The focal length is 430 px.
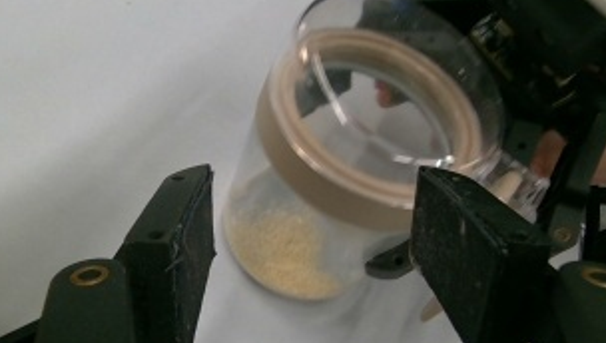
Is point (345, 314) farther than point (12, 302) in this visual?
Yes

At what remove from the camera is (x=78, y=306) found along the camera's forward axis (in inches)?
2.35

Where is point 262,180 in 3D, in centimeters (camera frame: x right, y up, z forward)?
(-1.6, -0.4, 16.6)

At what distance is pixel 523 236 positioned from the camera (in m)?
0.07

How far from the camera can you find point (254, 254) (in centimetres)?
19.2

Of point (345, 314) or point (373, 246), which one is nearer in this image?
point (373, 246)

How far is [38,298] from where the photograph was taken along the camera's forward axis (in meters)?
0.16

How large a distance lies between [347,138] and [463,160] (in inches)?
1.76

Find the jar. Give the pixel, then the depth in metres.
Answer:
[357, 154], 0.144 metres

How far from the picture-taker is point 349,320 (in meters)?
0.21

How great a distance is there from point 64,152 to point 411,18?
0.17 m

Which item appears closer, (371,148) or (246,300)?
(371,148)

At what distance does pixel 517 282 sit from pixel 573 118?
0.13 metres

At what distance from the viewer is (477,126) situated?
16.4cm

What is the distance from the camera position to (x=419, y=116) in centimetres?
16.8

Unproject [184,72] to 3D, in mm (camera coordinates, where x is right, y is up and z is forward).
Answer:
(-70, 58, 254)

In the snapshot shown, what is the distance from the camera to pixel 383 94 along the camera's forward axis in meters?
0.17

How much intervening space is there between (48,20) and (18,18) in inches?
0.58
